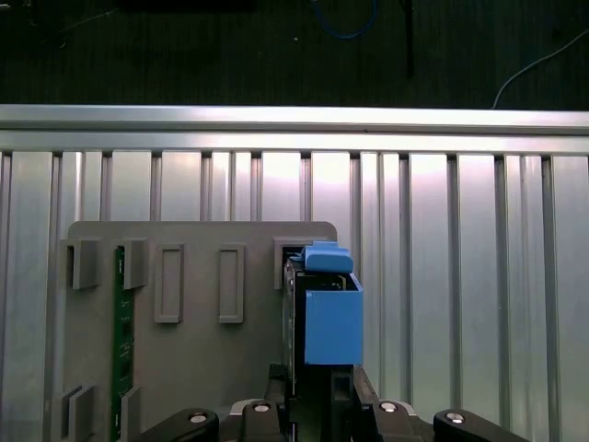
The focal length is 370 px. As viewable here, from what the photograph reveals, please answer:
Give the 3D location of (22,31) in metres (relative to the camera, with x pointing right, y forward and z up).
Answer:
(-0.836, 1.107, 0.595)

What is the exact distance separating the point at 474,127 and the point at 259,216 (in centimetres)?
18.9

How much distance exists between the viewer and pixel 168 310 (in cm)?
26.7

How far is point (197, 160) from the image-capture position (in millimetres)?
288

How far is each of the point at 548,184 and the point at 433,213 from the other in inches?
4.06

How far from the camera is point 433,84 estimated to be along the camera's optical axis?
114.8cm

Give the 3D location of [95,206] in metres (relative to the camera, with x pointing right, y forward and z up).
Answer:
(-0.156, 0.283, 0.015)

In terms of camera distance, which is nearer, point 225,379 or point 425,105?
point 225,379

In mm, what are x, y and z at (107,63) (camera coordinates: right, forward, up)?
(-577, 1108, 496)

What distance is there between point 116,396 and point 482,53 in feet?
4.440

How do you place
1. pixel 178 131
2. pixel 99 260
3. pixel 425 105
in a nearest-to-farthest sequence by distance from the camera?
pixel 99 260, pixel 178 131, pixel 425 105

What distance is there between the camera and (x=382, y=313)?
28.8 cm

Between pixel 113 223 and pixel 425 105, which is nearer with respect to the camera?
pixel 113 223

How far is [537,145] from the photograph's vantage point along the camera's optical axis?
0.296 m

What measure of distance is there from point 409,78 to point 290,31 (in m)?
0.400

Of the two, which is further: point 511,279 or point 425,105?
point 425,105

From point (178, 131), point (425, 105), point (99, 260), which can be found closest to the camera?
point (99, 260)

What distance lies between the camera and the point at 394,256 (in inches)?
11.41

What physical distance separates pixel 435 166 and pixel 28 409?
37.1cm

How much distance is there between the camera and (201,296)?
0.275m

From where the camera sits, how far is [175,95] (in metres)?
1.105

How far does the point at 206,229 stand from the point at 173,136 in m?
0.080

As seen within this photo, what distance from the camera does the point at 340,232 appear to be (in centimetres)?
28.9
